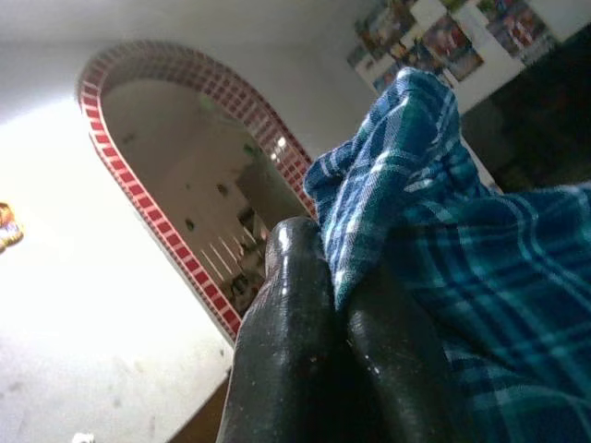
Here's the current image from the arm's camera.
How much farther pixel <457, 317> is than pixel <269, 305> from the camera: 3.5cm.
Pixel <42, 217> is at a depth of 106.7cm.
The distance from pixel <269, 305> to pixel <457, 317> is 5.9cm.
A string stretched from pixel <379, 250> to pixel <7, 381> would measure 109.2cm.
